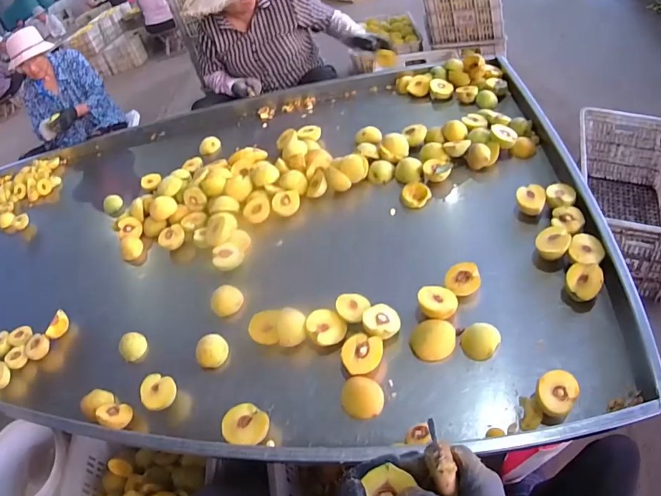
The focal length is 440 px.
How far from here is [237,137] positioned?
1307 mm

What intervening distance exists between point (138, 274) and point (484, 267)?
745mm

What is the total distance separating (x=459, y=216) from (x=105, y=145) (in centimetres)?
132.2

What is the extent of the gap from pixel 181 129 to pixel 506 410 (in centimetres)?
130.1

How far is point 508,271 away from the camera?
0.739m

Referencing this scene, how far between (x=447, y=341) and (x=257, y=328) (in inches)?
12.38

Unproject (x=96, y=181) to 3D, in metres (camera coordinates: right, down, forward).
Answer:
(-0.798, -0.221, 1.347)

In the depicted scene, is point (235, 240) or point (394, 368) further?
point (235, 240)

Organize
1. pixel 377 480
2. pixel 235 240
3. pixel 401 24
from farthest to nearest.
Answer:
pixel 401 24 > pixel 235 240 > pixel 377 480

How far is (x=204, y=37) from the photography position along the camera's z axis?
1.474 m

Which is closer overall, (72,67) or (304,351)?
(304,351)

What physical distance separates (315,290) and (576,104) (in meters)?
2.768

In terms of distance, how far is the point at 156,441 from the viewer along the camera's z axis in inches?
23.33

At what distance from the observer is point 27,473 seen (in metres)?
0.824

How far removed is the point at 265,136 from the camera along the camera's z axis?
126.5 cm

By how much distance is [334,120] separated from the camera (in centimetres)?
122.5

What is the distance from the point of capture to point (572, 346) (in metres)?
0.615

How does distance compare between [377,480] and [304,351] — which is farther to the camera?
[304,351]

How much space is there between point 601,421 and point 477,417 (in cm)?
18.7

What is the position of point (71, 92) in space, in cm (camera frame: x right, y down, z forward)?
(-114.9, -69.7, 164.7)

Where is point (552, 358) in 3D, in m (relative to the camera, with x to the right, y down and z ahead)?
(0.350, 0.174, 0.611)

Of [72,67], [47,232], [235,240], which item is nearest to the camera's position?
[235,240]

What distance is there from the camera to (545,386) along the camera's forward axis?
0.541 m
